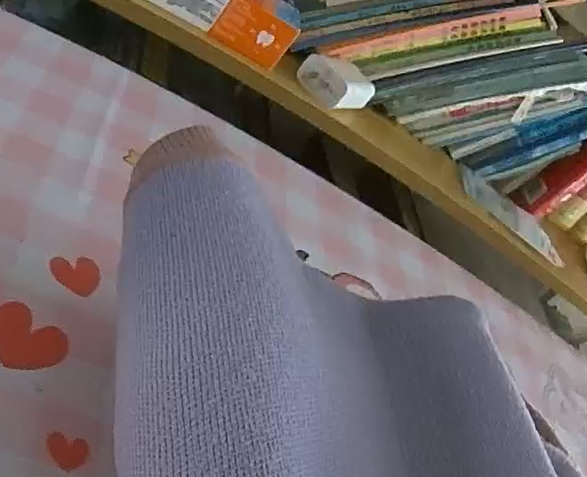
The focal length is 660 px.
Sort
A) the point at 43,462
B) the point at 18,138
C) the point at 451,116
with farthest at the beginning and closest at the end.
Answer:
the point at 451,116 → the point at 18,138 → the point at 43,462

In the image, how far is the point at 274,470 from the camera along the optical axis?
0.122 meters

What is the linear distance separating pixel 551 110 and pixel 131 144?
1.268ft

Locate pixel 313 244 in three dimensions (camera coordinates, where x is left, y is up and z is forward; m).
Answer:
(-0.013, -0.004, 0.432)

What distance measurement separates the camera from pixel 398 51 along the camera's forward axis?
54.3 centimetres

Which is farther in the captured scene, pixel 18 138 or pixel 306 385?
pixel 18 138

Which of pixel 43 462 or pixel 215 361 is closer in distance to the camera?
pixel 215 361

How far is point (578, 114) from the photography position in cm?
58.5

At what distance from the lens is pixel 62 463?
0.713 ft

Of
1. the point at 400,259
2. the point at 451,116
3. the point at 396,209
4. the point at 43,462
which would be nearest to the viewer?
the point at 43,462

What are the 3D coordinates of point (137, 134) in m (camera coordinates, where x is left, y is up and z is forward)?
(0.093, 0.065, 0.396)

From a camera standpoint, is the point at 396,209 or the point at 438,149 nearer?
the point at 438,149

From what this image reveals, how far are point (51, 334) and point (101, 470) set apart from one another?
0.204ft

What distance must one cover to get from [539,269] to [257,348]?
508mm

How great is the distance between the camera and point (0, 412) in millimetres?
216

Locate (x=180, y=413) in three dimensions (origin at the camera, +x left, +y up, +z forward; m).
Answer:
(0.023, -0.035, 0.131)

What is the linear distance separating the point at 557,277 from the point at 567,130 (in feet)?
0.459

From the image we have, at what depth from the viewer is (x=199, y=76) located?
646 millimetres

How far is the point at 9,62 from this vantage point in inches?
14.57

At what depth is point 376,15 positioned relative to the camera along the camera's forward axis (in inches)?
20.90

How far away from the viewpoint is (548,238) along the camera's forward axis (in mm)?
620

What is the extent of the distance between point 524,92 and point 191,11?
0.294 m

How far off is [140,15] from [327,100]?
0.152m
